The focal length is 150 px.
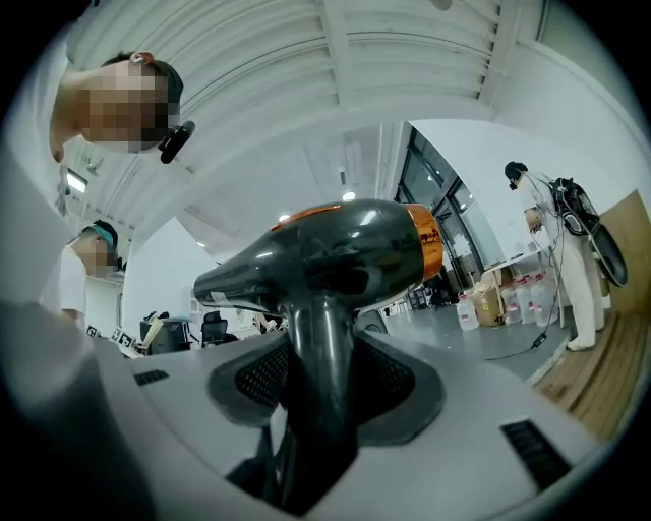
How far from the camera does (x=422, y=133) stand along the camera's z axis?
8.549 feet

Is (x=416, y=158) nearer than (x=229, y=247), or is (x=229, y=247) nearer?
(x=416, y=158)

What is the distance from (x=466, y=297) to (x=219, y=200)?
806.2cm

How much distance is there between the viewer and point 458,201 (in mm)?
2838

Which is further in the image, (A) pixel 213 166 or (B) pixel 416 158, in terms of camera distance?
(B) pixel 416 158

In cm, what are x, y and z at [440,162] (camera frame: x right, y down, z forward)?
(287.5, -230.2, 295.6)

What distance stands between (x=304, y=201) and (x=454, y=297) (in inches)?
272.49

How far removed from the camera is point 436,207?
11.567 feet

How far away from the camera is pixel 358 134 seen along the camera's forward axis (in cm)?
413.2

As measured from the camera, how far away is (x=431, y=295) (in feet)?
14.780

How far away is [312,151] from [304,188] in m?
1.773

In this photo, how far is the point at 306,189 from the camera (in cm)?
619.3

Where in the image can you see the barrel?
(326,255)

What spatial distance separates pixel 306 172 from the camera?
5.370 m

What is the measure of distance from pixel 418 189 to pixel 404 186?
948mm

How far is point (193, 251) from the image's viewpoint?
11.014 ft

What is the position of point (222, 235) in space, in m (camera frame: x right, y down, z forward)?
(-5.746, -0.981, 7.357)

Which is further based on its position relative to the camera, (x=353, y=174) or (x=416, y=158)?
(x=353, y=174)
